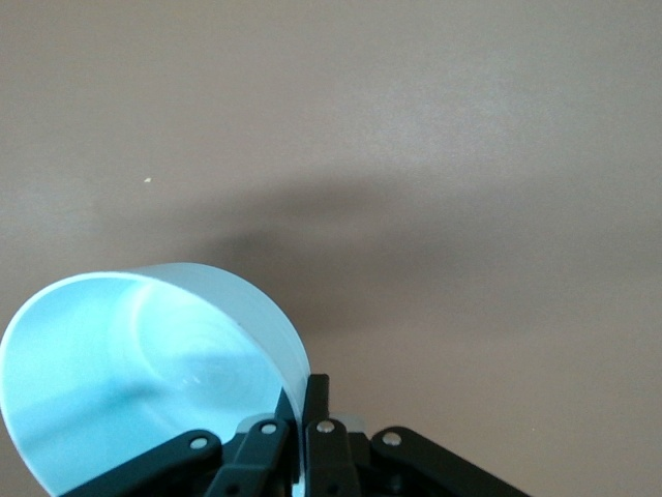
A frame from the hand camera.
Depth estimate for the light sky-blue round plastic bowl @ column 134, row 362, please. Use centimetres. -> 17.4 centimetres
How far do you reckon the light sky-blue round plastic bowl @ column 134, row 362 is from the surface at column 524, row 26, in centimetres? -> 32.4 centimetres
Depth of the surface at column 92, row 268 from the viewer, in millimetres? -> 354 millimetres
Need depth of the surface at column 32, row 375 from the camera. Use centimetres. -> 14.0 centimetres
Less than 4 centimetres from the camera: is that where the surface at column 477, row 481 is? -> no
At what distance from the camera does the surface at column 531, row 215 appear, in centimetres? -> 30.9 centimetres
